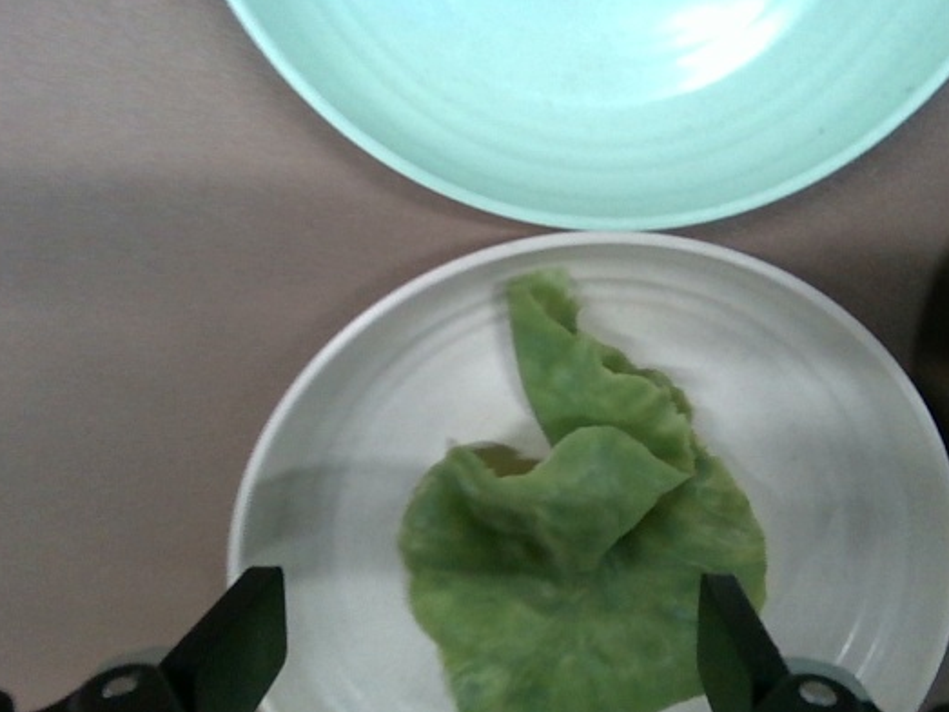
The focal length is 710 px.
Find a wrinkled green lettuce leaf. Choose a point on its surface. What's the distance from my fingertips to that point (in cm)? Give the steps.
Where the fingertips would meet: pixel (493, 606), depth ~ 16.4 cm
Wrinkled green lettuce leaf: pixel (557, 567), depth ~ 19.7 cm
Ahead = object depth - fingertip depth = 19.7 - 16.4 = 3.3 cm
Right of the fingertips ~ 1.6 cm
Down from the fingertips ~ 0.2 cm
Straight-line distance = sqrt(ahead**2 + right**2 + down**2) = sqrt(3.3**2 + 1.6**2 + 0.2**2) = 3.7 cm
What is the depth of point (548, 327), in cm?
18.0
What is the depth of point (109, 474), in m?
0.21
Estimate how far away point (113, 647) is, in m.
0.22
